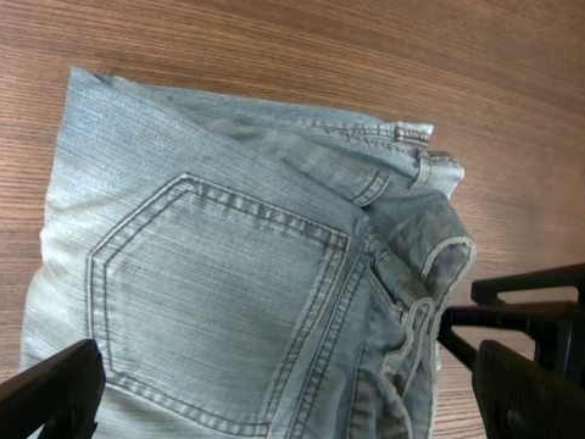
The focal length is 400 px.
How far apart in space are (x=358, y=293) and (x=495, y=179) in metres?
0.169

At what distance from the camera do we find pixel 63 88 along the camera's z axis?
231mm

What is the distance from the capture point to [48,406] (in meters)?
0.074

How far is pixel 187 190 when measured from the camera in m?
0.251

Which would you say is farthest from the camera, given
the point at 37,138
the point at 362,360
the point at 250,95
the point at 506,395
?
the point at 362,360

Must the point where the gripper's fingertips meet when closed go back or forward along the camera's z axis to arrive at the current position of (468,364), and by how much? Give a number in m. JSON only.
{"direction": "forward", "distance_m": 0.114}

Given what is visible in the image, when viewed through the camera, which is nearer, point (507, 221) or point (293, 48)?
point (293, 48)

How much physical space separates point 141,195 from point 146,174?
1.3 cm

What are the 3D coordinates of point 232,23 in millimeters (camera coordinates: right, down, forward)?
(-40, -130, 263)

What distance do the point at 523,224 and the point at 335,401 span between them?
9.32 inches

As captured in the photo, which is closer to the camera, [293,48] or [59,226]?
[59,226]

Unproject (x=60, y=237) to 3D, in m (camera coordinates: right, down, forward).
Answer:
(-0.138, 0.011, 0.233)

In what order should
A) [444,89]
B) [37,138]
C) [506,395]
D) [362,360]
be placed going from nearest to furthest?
[506,395]
[37,138]
[362,360]
[444,89]

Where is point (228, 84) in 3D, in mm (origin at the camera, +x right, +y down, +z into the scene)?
(-43, -90, 264)

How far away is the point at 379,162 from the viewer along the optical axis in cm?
28.3

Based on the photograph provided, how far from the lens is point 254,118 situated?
0.879 ft

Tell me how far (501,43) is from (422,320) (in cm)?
25.8

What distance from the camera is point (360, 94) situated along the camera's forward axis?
0.299 m

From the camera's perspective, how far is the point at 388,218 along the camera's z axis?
29.0 cm

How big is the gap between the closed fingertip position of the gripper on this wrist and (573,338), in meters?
0.132

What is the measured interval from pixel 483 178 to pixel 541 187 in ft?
0.241

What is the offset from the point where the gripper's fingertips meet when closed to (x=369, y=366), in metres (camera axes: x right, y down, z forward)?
(0.059, 0.076, 0.201)

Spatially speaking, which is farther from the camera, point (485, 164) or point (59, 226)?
point (485, 164)

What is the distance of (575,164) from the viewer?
0.387m

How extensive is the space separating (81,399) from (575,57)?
1.557ft

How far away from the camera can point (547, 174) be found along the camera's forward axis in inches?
14.74

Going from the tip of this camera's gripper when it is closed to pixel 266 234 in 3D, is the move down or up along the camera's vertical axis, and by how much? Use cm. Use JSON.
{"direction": "up", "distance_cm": 2.4}
